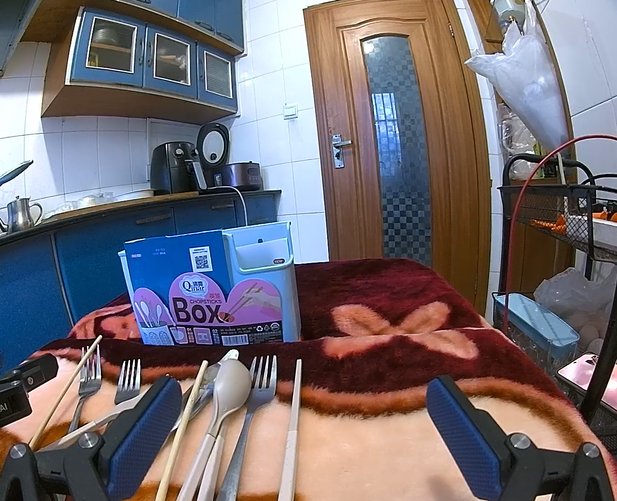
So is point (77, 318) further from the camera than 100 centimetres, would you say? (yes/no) No.
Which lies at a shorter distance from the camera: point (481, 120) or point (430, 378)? Point (430, 378).
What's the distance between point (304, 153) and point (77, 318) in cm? 133.5 centimetres.
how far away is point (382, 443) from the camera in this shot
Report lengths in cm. 13.7 centimetres.
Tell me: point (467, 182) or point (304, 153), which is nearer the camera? Point (467, 182).
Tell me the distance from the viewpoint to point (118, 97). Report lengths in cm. 96.9 centimetres.
